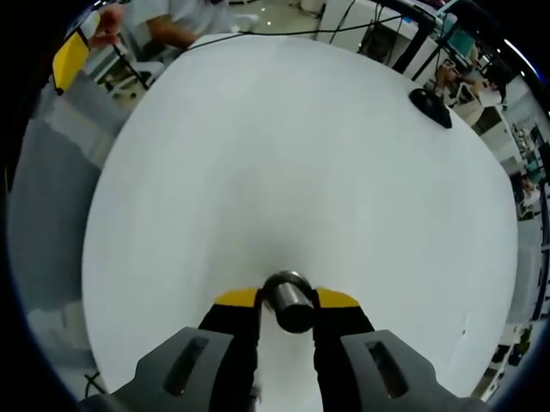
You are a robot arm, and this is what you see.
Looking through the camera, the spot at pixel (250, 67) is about 18.9 centimeters away.
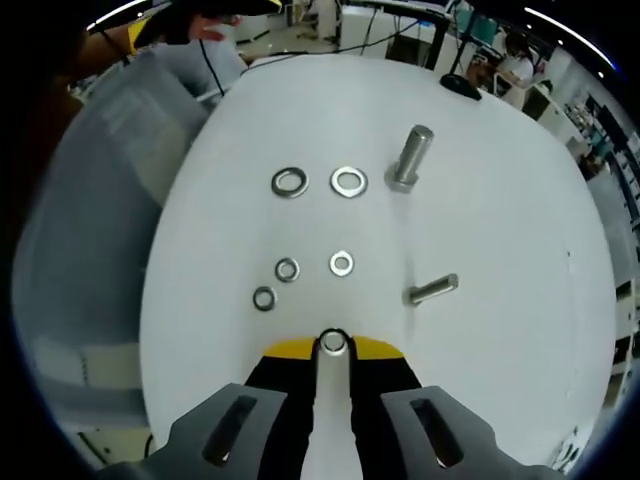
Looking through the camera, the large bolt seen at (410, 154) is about 15.3 centimeters away.
